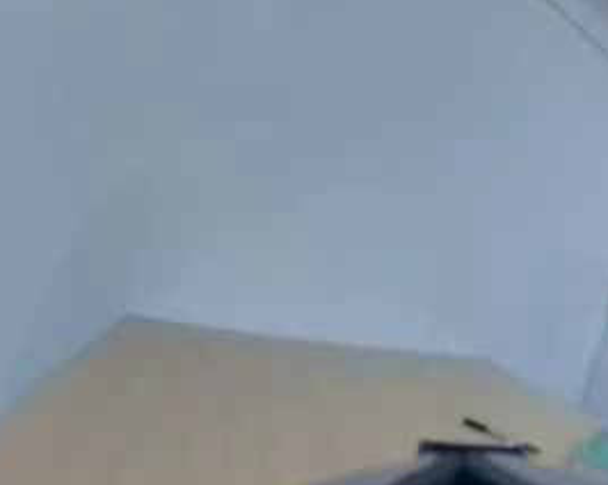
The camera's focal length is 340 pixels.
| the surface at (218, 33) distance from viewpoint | 0.822 meters |
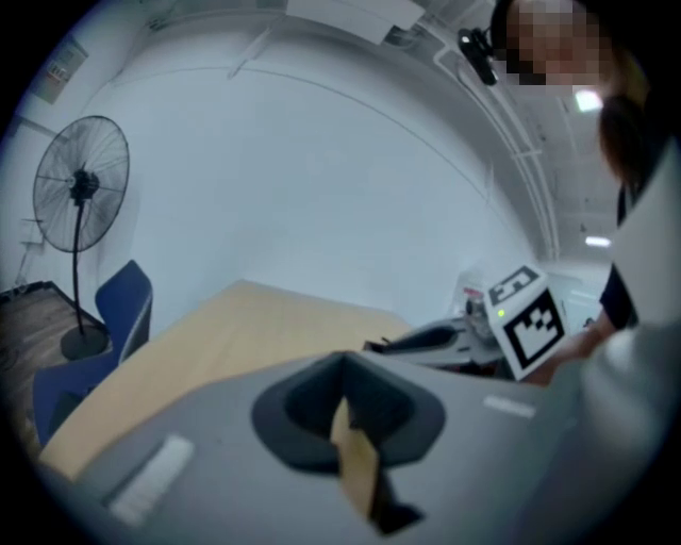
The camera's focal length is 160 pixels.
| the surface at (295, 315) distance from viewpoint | 0.553 meters |
